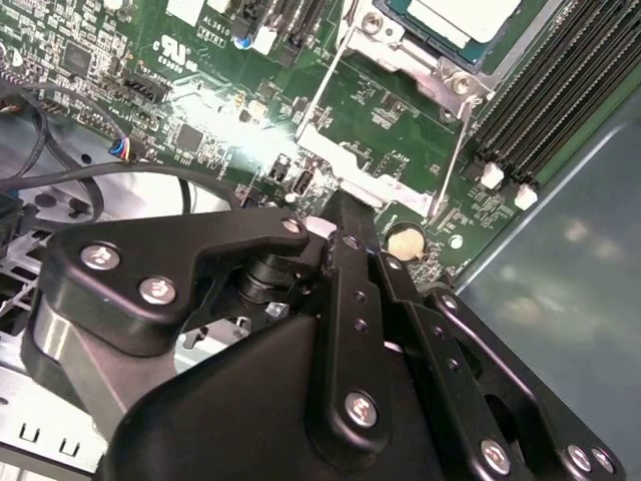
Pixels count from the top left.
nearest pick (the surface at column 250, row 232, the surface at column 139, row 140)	the surface at column 250, row 232
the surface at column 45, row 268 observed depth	6.8 centimetres
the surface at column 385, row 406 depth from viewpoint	6.8 centimetres
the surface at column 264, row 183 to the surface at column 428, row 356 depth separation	11.7 centimetres
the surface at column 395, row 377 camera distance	8.7 centimetres
